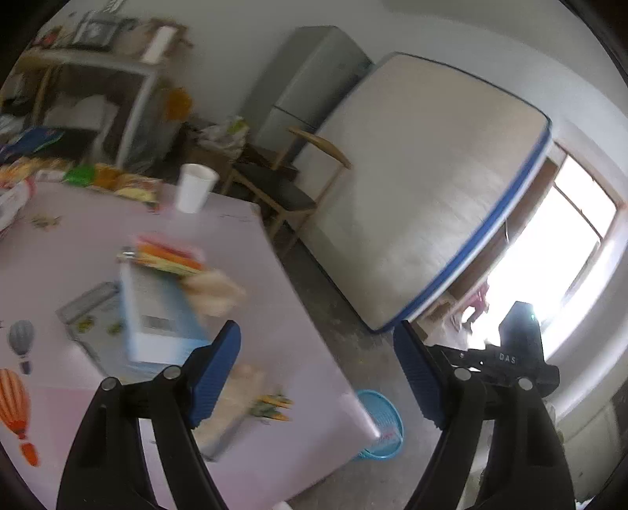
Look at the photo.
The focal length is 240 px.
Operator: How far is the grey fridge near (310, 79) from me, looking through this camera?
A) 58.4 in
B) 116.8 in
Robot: A
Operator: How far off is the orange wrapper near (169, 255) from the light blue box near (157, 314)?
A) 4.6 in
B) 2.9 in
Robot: B
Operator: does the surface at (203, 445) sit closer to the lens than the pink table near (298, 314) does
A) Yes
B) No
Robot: A
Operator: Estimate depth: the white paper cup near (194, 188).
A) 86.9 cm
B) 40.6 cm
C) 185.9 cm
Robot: B
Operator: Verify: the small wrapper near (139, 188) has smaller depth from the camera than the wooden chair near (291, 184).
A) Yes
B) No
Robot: A
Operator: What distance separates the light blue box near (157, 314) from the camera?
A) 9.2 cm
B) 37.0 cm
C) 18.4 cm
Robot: C
